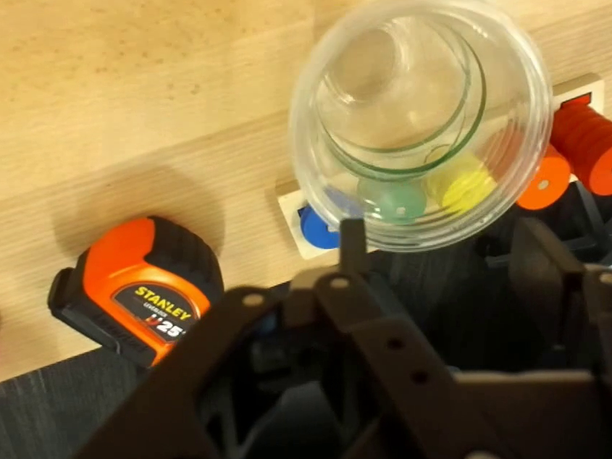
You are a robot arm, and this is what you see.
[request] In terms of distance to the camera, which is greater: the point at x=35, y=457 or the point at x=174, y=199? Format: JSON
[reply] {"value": "point at x=35, y=457"}
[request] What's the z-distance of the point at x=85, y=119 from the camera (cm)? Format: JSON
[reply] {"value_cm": 27.7}
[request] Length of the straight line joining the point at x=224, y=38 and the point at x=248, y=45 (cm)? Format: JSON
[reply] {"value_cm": 1.1}
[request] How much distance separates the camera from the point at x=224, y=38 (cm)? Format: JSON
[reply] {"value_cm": 26.5}
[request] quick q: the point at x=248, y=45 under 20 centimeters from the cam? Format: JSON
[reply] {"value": false}
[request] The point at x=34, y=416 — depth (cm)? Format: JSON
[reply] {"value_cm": 166.1}
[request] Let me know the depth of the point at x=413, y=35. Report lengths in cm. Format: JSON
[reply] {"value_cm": 27.0}
